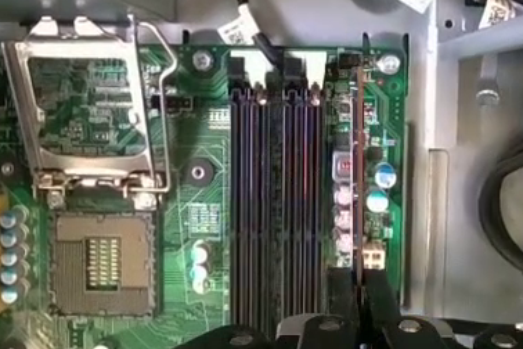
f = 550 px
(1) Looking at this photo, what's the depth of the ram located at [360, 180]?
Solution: 208 millimetres
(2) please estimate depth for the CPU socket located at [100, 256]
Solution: 215 millimetres
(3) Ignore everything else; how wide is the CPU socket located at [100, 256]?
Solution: 40 millimetres
